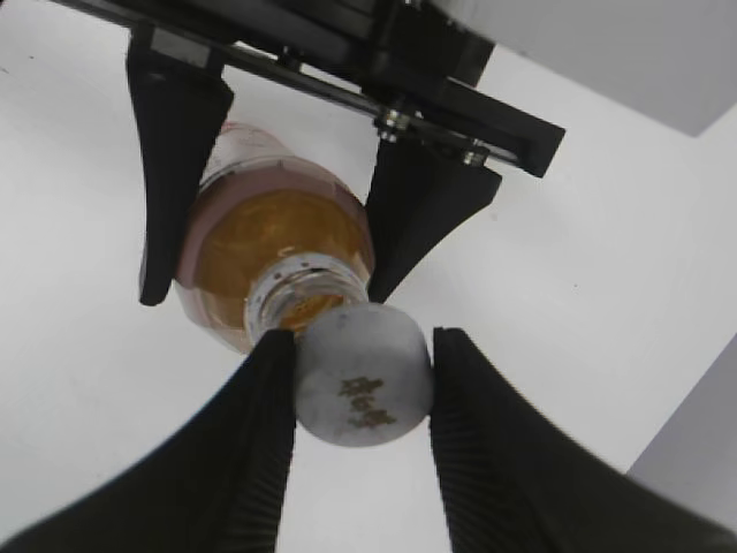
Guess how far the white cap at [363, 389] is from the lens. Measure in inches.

roughly 4.5 inches

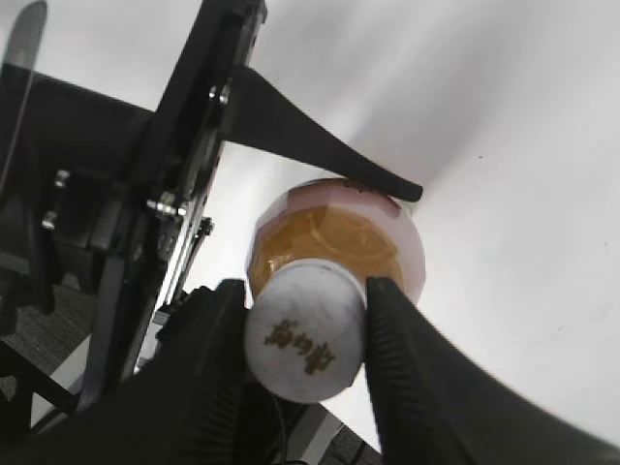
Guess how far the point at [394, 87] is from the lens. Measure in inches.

roughly 12.4 inches

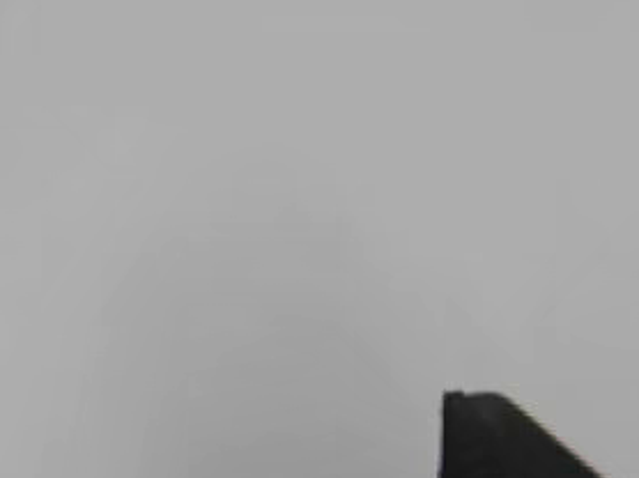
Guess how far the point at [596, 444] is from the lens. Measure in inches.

roughly 15.8 inches

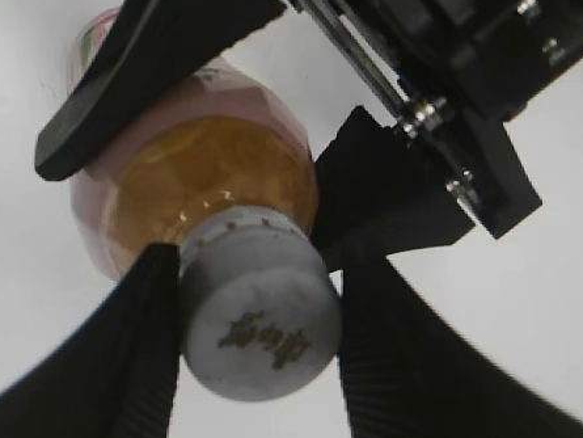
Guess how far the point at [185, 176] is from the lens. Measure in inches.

roughly 5.6 inches

